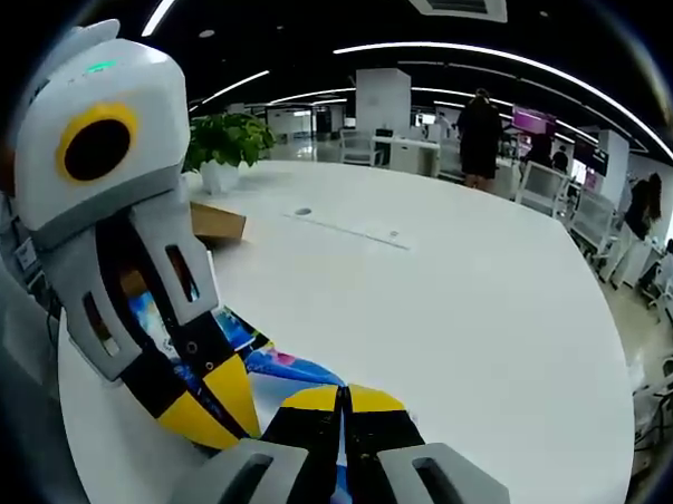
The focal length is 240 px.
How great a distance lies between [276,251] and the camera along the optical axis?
0.379m

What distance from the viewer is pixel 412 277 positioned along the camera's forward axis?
31.1cm

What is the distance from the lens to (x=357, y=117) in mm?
4952

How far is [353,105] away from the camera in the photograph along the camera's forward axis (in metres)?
4.998

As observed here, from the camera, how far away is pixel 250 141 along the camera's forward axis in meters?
0.677

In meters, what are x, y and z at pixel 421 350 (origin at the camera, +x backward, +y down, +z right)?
(-0.207, 0.096, 0.083)

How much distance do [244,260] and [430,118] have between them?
6.125 m

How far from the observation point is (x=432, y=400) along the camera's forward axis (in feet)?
0.519

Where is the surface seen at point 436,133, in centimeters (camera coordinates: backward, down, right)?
(-448.0, -271.7, 220.3)

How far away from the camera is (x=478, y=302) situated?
10.25 inches

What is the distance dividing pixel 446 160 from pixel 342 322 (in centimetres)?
298.4

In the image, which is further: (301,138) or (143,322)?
(301,138)

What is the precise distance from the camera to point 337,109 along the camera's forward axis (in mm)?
5168

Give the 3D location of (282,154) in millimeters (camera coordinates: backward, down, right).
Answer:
(-5079, -2290, -1240)

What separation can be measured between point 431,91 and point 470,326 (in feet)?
21.576

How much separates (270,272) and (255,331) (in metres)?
0.147

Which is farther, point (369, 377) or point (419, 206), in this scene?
point (419, 206)

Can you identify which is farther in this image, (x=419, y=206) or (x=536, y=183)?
(x=536, y=183)

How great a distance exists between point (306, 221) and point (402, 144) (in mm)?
2818

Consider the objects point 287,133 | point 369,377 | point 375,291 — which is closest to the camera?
point 369,377

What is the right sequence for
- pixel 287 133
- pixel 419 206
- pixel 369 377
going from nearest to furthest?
1. pixel 369 377
2. pixel 419 206
3. pixel 287 133

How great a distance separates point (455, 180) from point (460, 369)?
2.943m

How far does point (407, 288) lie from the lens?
0.957 ft
